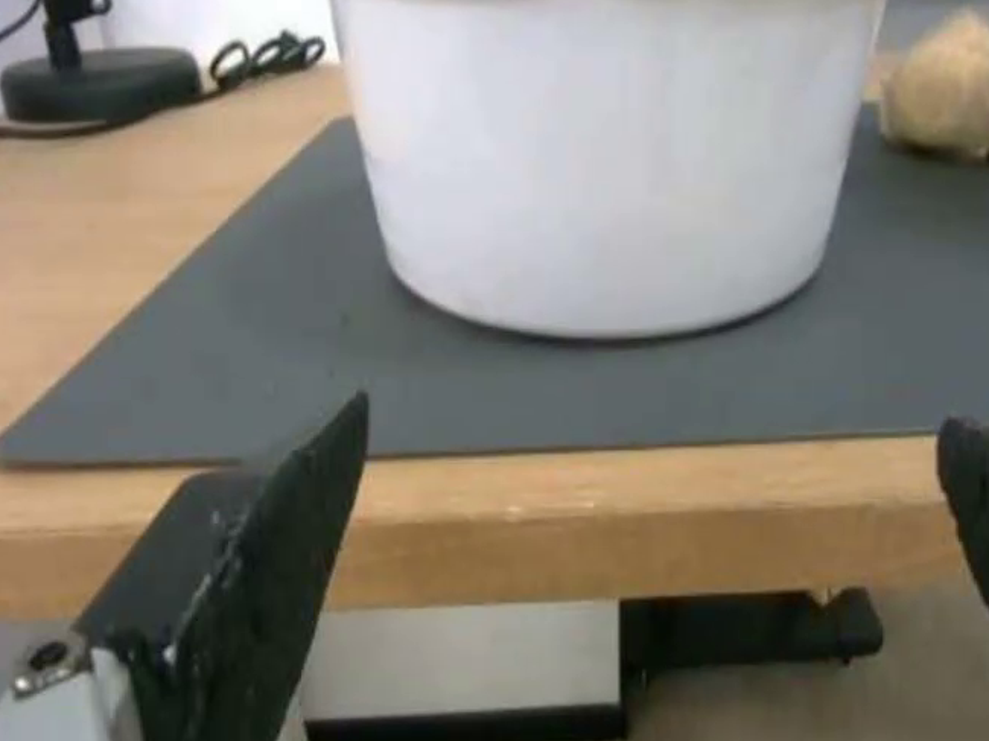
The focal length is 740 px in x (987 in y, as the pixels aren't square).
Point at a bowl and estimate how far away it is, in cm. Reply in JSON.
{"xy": [601, 134], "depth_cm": 21.4}
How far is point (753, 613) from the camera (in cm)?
124.1
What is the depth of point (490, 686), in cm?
108.1
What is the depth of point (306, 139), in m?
0.493
